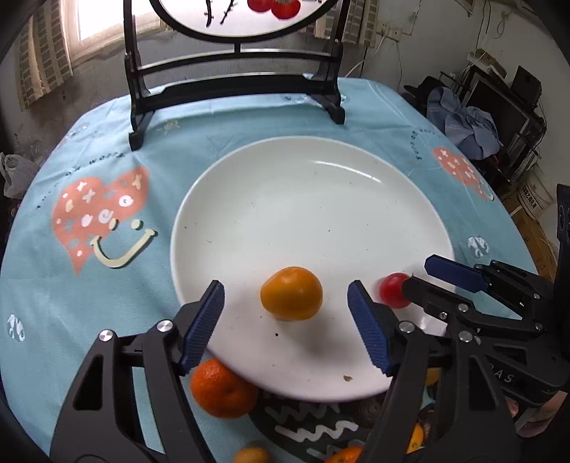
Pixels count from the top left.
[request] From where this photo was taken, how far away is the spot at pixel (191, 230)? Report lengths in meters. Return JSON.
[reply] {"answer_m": 0.166}
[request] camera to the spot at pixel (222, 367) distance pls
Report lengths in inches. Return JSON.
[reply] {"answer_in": 4.3}
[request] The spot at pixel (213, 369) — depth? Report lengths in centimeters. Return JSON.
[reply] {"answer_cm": 10.6}
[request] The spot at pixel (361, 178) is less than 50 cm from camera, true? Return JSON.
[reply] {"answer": true}
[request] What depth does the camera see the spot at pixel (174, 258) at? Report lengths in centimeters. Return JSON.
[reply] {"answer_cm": 13.9}
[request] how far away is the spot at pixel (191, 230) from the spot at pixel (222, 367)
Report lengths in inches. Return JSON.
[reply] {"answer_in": 4.2}
